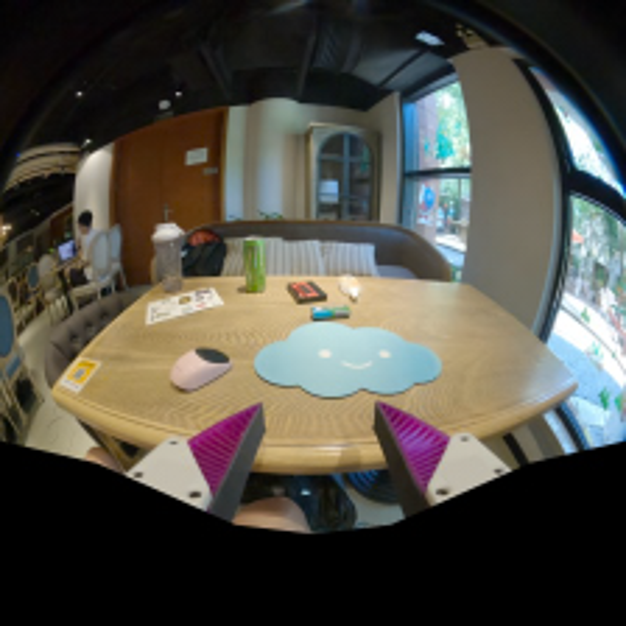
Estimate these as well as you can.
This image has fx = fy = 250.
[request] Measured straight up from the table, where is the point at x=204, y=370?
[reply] Its height is 0.024 m.
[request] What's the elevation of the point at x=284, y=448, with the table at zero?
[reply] Its height is 0.000 m.
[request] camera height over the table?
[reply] The camera is at 0.256 m.
